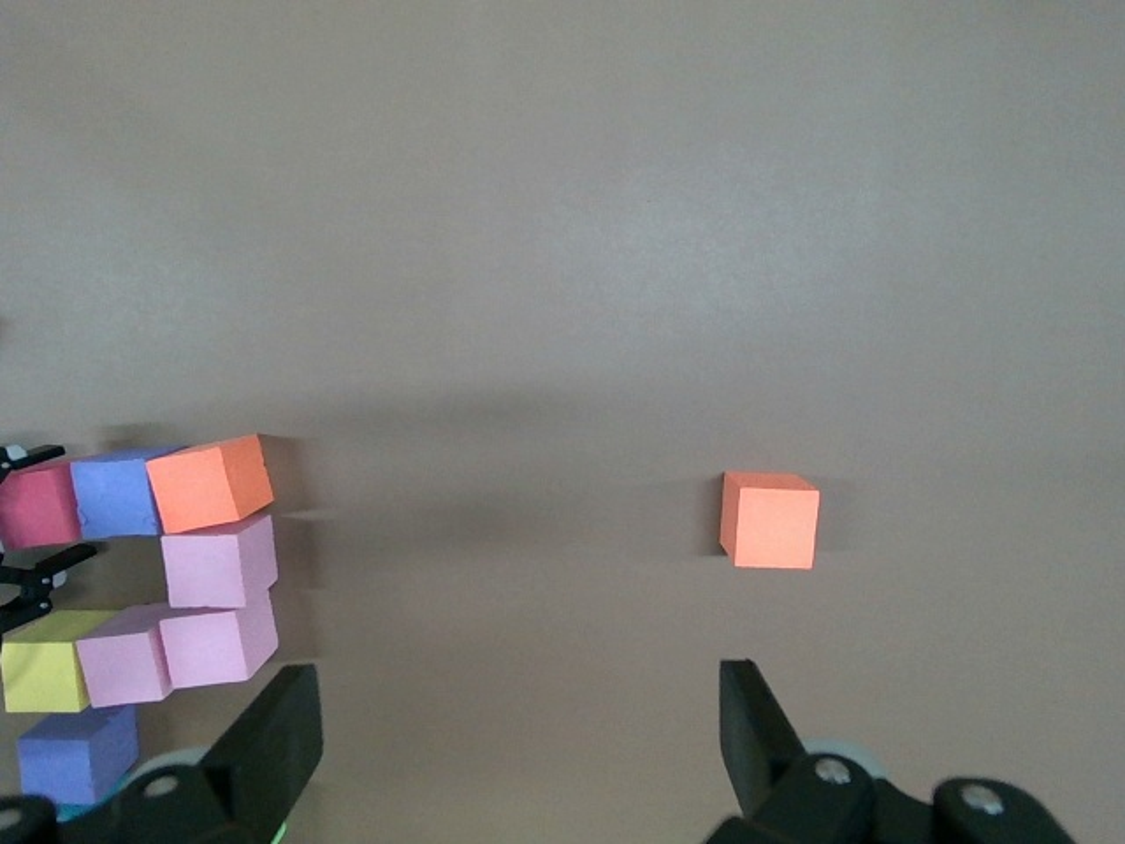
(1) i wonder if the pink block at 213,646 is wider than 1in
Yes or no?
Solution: Yes.
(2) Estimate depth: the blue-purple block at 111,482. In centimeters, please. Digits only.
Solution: 51.9
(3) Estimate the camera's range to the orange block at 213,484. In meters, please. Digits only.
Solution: 0.516
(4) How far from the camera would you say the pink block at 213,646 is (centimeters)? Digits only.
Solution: 53.7
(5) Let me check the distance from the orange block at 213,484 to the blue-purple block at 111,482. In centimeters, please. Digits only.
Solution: 8.1
